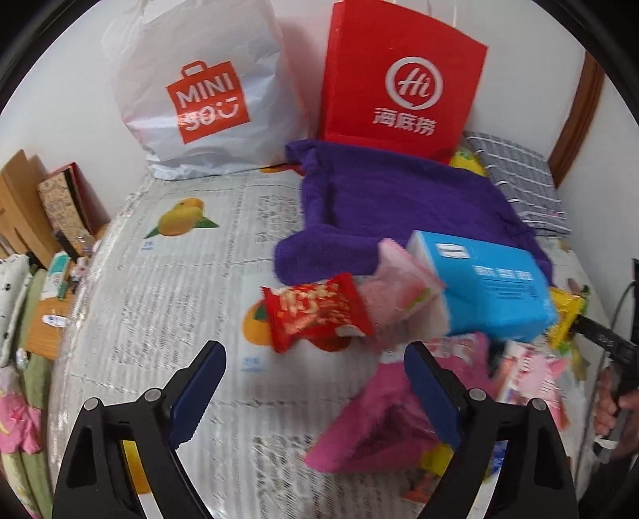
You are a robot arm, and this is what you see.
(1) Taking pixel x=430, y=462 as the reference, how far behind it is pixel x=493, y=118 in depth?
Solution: 258mm
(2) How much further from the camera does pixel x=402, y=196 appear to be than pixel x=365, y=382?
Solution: 146mm
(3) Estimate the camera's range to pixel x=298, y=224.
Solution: 250mm
